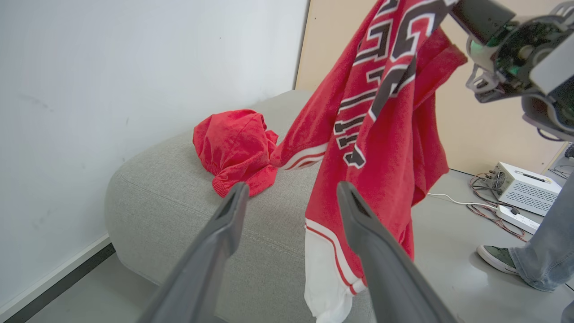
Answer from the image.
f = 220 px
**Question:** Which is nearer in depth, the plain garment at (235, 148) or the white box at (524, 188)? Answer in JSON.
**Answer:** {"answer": "plain garment"}

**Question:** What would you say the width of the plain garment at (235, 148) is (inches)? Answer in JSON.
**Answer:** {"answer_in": 5.9}

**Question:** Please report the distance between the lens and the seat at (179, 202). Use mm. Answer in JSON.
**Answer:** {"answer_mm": 368}

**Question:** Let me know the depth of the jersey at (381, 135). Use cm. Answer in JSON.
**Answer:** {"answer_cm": 17.4}

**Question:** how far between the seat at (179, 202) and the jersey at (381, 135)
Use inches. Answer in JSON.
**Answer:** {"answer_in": 13.1}

